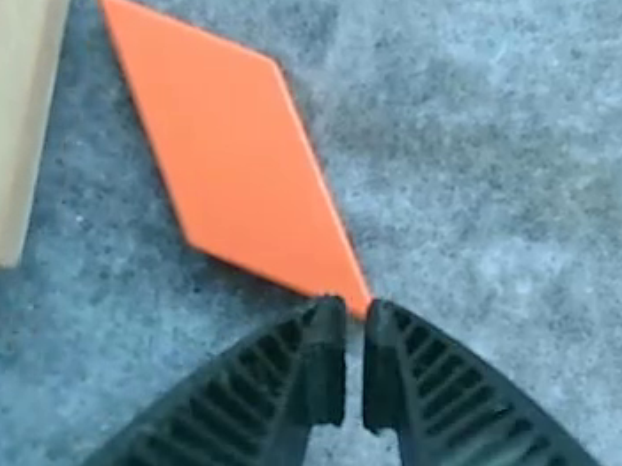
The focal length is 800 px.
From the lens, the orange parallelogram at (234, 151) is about 5.4 in away.
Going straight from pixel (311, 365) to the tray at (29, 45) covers 3.0 in.
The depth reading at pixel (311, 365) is 4.4 in.
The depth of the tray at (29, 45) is 5.5 in.
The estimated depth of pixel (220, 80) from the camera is 5.4 in.
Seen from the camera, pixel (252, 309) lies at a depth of 5.7 in.
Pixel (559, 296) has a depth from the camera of 5.6 in.
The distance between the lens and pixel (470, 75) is 5.8 in.
